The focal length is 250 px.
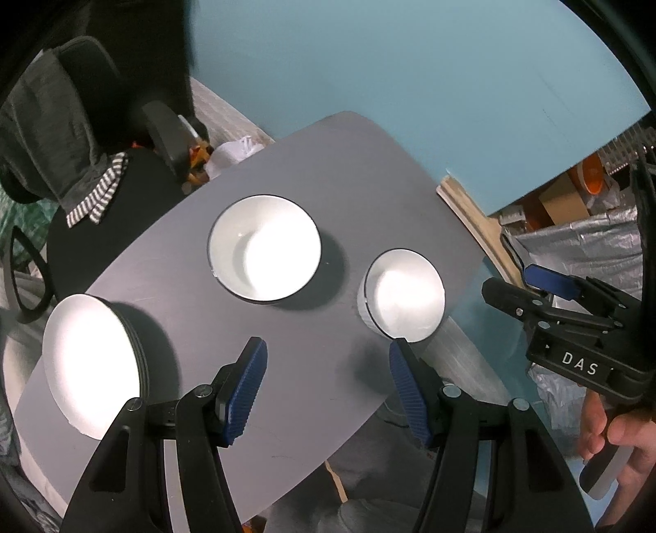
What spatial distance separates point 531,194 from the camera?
32.9cm

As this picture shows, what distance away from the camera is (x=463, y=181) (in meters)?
0.357

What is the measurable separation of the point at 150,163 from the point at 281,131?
36.6cm

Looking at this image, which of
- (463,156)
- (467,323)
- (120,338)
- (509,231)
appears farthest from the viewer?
(467,323)

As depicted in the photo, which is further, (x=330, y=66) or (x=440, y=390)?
(x=330, y=66)

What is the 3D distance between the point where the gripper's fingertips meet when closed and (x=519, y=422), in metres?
0.100

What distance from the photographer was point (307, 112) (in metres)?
0.484

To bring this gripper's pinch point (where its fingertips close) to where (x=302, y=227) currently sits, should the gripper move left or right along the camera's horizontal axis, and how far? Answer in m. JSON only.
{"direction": "left", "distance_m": 0.025}

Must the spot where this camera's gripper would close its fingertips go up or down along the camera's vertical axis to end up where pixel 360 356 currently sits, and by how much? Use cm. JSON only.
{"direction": "down", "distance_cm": 6.3}

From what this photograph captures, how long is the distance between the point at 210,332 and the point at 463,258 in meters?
0.389

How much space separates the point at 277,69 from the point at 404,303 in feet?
1.845

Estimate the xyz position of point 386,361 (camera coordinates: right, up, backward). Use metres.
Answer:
(0.075, -0.108, -0.300)

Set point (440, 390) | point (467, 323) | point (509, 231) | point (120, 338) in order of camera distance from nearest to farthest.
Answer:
point (440, 390) < point (120, 338) < point (509, 231) < point (467, 323)

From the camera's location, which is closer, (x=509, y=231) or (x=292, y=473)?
(x=292, y=473)

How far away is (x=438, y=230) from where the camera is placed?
37.3 centimetres

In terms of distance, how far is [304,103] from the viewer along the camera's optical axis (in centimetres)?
46.6

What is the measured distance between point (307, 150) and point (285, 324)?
255 mm

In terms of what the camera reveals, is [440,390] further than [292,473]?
No

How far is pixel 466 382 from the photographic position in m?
0.826

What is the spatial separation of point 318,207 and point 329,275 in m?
0.095

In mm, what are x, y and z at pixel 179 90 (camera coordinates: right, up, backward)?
(-585, 732, -659)

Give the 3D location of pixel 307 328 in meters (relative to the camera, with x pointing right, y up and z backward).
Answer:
(-0.023, -0.061, -0.286)

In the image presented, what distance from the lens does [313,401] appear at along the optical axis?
26.6 centimetres

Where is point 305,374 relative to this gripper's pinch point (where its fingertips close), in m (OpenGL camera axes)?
(-0.025, -0.078, -0.142)

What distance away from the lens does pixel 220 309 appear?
0.265 m

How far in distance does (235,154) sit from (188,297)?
0.556 metres

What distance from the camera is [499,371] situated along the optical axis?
2.038 ft
